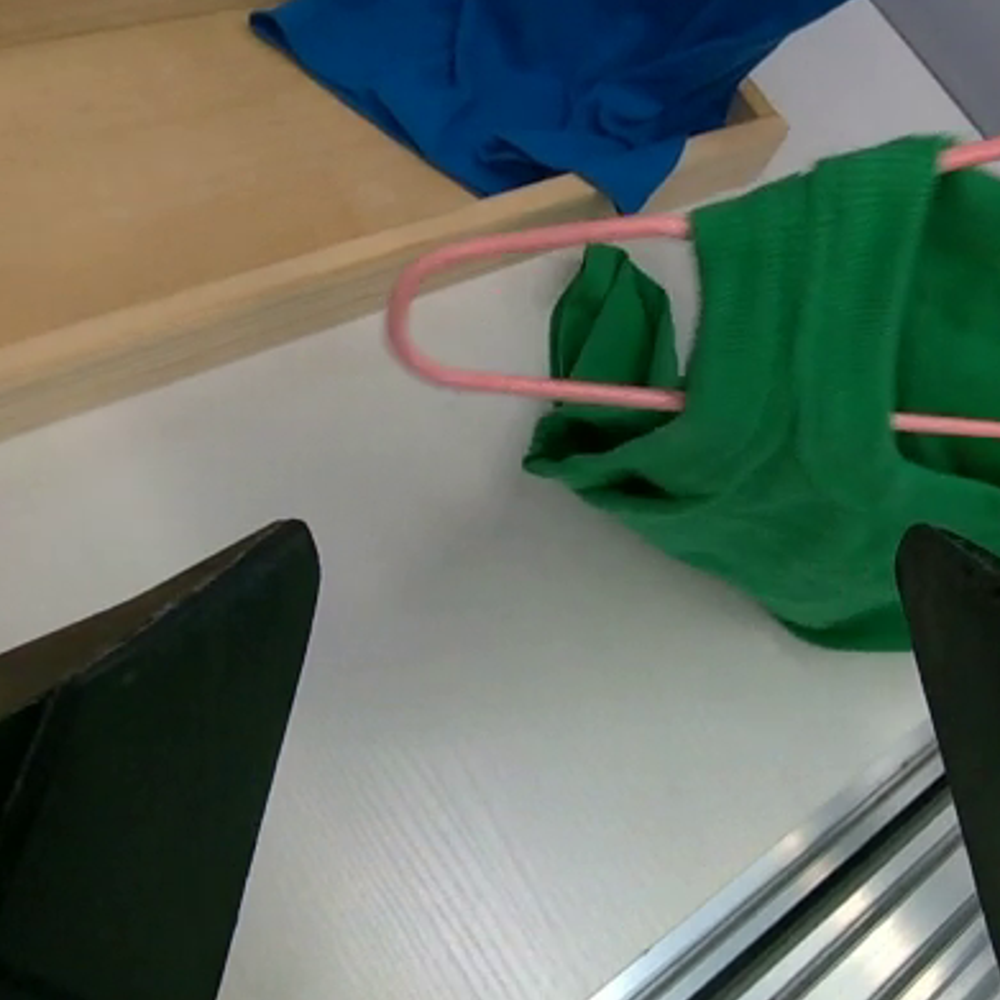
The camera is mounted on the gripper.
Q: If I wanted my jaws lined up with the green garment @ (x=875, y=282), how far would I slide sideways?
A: 5.2 cm to the right.
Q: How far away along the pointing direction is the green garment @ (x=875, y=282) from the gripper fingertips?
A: 7.4 cm.
